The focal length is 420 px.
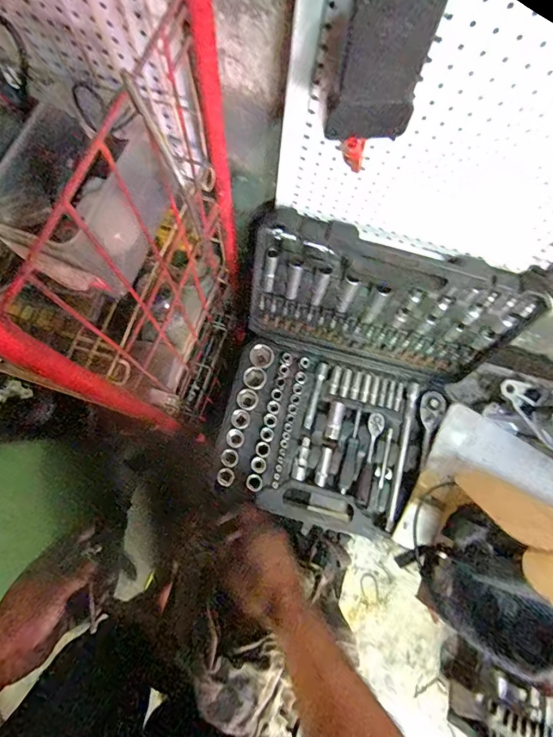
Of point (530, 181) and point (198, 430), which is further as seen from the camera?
point (198, 430)

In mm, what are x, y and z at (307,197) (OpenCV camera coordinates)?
(37, -209, 505)

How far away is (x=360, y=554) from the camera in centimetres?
73.2

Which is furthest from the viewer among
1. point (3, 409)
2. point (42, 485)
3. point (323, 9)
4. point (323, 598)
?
point (3, 409)

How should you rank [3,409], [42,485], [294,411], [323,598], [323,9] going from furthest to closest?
[3,409], [42,485], [294,411], [323,598], [323,9]

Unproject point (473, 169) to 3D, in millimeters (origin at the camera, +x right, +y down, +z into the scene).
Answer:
(183, -185, 388)

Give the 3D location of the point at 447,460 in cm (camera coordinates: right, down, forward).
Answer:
(28.5, 15.3, 71.4)

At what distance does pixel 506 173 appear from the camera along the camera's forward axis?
0.386 m

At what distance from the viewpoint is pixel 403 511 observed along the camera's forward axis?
27.62 inches

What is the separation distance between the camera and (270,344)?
0.751m

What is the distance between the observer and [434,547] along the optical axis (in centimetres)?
61.0

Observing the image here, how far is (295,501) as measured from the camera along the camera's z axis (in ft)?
2.448

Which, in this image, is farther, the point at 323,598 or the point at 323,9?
the point at 323,598

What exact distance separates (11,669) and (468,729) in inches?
24.58

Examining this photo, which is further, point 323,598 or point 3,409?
point 3,409

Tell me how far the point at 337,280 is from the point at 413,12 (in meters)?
0.370

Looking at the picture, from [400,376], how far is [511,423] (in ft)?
0.678

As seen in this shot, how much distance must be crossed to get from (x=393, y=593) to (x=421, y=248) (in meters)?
0.564

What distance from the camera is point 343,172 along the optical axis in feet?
1.466

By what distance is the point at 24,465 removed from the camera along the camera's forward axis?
3.407ft

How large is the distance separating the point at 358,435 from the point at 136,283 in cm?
46.4

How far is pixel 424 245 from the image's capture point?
53.6cm

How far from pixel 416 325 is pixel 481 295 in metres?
0.116
